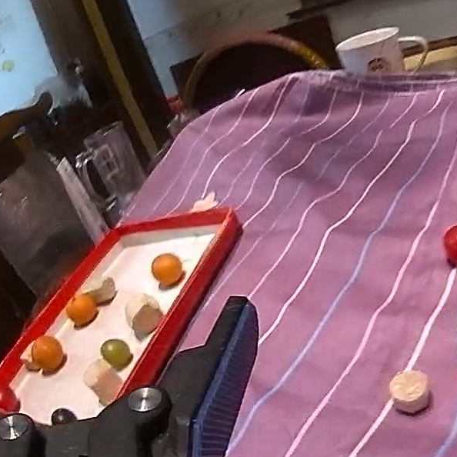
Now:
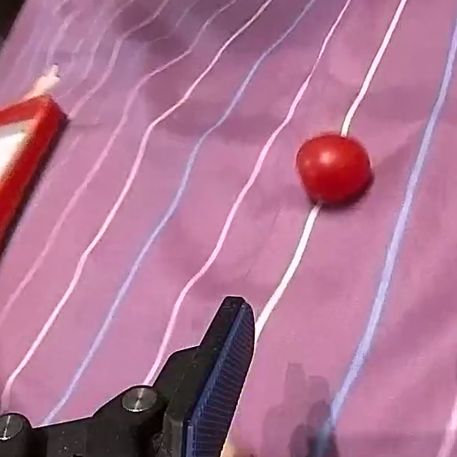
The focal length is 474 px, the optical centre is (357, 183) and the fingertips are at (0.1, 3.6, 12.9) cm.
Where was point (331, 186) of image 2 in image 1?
out of view
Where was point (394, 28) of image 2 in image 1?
out of view
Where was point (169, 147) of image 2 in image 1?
[344, 242]
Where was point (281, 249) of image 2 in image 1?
[435, 291]
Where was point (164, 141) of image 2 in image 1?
[339, 239]
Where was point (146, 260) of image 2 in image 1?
[339, 305]
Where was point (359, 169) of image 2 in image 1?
out of view
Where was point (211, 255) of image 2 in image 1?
[389, 297]
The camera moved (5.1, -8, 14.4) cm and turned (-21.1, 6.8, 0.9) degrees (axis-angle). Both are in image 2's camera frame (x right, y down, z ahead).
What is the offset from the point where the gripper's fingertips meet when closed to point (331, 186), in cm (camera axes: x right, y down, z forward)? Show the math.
Same point in image 1: out of view, so can't triangulate
Depth by eye ~ 20.5 cm
Right of the camera = (x - centre x) * depth / focal length = (331 - 357) * 20.5 / 474 = -1.1 cm
Down from the camera = (y - centre y) * depth / focal length = (186 - 183) * 20.5 / 474 = 0.1 cm
Offset = (right, down, depth) - fingertips = (-1.1, 0.1, 20.5) - (0.1, 3.6, 12.9) = (-1.2, -3.5, 7.6) cm
Between the fingers? no
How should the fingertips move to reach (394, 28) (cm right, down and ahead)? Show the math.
Same point in image 1: out of view, so can't triangulate
Depth by eye ~ 29.1 cm
Right of the camera ~ 2.4 cm
Down from the camera ~ -9.9 cm
Offset = (right, down, depth) - fingertips = (2.4, -9.9, 29.1) - (0.1, 3.6, 12.9) = (2.3, -13.5, 16.2) cm
Between the fingers? no
